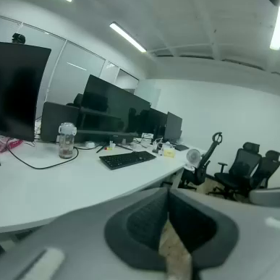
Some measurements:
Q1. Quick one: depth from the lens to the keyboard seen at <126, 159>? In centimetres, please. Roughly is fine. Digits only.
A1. 70

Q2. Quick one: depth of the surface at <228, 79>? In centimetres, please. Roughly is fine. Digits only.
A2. 208

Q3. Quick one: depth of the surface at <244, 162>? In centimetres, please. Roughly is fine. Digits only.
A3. 141

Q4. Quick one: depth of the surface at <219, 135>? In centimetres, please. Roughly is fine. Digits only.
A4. 127

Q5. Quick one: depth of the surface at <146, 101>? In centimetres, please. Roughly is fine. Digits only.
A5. 99

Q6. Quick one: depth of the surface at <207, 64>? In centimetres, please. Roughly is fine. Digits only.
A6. 249

